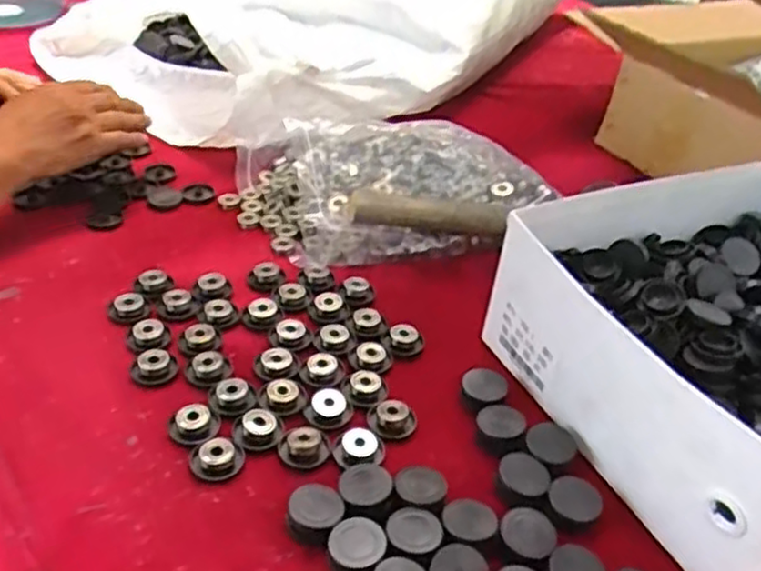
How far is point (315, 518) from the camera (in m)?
0.425
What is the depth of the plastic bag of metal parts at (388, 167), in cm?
72.6
